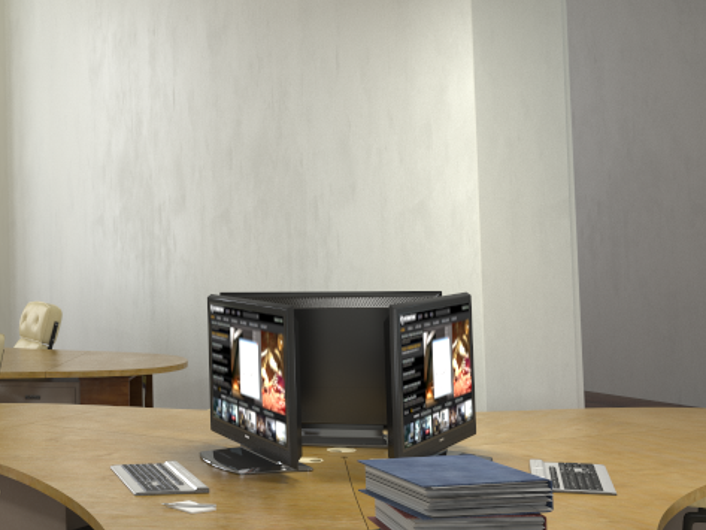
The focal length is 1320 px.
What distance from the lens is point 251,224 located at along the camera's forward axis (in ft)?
27.4

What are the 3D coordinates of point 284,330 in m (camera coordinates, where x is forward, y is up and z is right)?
(4.28, -0.21, -0.22)

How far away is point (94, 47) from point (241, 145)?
246 centimetres

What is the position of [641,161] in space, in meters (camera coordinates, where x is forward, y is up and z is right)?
(12.26, 0.90, 2.37)

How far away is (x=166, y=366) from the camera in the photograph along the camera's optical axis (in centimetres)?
769

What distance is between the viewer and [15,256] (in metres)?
11.9

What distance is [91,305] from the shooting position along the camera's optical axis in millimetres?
10478

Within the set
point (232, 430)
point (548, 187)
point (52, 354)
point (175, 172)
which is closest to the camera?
point (232, 430)

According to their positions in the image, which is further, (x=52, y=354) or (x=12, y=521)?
(x=52, y=354)

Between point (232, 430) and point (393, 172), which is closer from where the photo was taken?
point (232, 430)

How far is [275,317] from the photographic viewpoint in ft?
14.2

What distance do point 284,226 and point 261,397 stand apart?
3.62 meters

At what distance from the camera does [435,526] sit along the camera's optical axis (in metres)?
3.16

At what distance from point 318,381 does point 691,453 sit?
126 cm

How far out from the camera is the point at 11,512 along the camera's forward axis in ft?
16.6

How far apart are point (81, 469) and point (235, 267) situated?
165 inches

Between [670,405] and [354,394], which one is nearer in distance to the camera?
[354,394]

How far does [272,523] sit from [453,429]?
3.91 feet

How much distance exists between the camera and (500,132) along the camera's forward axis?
6.69m

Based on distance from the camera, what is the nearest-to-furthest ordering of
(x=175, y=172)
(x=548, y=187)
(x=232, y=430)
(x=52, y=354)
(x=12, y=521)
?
1. (x=232, y=430)
2. (x=12, y=521)
3. (x=548, y=187)
4. (x=52, y=354)
5. (x=175, y=172)

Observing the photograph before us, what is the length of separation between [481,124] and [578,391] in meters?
1.39

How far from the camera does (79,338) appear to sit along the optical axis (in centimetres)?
1071

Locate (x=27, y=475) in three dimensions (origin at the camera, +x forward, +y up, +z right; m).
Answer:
(4.31, -0.70, -1.05)
